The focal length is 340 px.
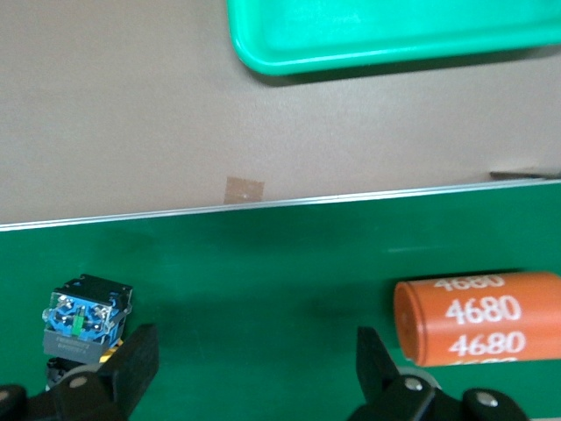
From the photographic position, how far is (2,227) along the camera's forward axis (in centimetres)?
20.5

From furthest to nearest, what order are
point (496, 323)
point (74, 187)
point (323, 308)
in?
point (74, 187) > point (323, 308) > point (496, 323)

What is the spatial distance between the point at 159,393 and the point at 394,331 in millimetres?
154

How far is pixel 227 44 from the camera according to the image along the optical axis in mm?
249

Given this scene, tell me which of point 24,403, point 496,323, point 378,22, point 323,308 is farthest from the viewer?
point 378,22

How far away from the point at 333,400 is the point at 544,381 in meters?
0.129

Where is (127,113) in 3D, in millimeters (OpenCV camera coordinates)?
(-120, -76, 260)

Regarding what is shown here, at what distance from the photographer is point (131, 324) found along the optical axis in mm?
211

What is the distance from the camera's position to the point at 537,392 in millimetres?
207

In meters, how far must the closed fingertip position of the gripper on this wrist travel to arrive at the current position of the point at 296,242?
0.058

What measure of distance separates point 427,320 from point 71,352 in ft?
0.641

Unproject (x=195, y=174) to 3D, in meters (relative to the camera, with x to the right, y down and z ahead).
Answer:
(-0.068, -0.029, 0.266)

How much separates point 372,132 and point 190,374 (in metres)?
0.210

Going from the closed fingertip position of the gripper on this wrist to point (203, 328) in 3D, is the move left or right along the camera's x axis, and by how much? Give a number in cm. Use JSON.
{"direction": "left", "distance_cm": 3.8}

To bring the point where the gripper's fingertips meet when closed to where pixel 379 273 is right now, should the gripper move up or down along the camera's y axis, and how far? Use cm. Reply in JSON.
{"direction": "up", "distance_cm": 2.4}

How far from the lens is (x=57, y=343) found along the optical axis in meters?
0.190

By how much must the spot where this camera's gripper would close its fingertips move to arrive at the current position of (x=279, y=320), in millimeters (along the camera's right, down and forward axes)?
(9, 6, 43)

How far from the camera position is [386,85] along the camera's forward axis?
250 mm

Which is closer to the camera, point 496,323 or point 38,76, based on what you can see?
point 496,323

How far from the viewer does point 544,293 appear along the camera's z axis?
17.6 cm

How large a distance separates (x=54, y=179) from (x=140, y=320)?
0.147 metres

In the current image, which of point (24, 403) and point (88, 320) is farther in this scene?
point (88, 320)

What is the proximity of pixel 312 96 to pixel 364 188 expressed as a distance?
0.080m

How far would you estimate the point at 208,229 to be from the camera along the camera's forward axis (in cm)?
20.0

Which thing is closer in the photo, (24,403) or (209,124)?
(24,403)

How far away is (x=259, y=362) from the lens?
0.211 metres

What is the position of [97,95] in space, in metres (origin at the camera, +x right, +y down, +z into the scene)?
(-0.143, -0.090, 0.259)
